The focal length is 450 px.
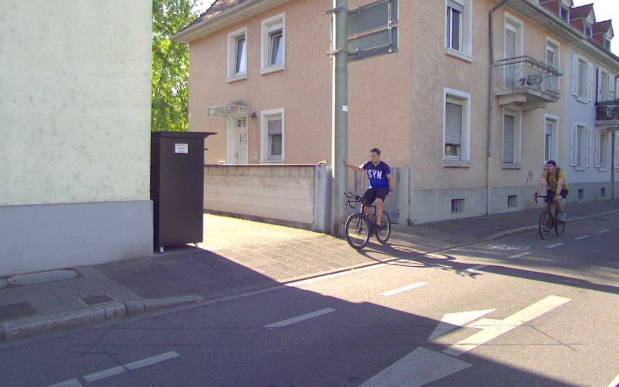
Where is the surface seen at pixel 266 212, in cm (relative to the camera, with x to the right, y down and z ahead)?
(-112, 46, 1145)

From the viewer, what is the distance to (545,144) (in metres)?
19.4

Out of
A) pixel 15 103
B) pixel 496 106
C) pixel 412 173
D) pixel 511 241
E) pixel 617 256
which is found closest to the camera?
pixel 15 103

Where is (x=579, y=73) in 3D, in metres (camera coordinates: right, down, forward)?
(12.59, -5.45, 22.28)

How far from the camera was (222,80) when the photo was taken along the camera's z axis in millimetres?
18390

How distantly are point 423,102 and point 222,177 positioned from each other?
5.98m

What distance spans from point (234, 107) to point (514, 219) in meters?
10.6

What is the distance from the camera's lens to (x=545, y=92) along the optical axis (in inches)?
649

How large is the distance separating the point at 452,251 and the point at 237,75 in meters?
11.6

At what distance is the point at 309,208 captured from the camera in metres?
10.4

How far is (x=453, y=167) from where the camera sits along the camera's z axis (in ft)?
46.3

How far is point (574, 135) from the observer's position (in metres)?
22.1

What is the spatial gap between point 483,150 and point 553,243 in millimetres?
5514

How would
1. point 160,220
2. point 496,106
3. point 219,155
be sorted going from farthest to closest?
point 219,155
point 496,106
point 160,220

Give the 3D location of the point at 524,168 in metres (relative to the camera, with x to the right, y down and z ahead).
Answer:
(8.12, -0.92, 18.01)

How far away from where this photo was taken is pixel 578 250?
945 centimetres

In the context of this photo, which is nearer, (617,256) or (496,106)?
(617,256)

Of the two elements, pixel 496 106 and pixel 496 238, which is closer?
pixel 496 238

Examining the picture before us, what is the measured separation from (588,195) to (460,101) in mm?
13163

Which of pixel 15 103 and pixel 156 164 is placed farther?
pixel 156 164

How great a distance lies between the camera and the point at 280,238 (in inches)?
351

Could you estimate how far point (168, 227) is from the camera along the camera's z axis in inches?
287

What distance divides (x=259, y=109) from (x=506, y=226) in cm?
913
